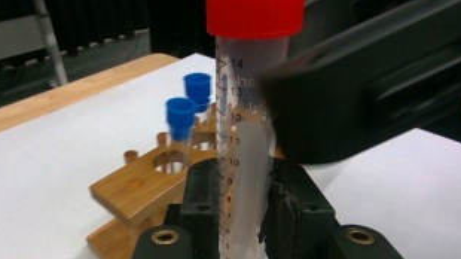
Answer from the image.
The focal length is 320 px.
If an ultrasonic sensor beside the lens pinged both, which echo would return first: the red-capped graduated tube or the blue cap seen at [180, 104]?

the red-capped graduated tube

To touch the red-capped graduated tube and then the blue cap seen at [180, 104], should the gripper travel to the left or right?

left

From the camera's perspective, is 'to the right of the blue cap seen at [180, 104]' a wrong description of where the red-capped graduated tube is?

no

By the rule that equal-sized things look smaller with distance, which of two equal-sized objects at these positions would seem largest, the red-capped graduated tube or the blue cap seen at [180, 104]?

the red-capped graduated tube

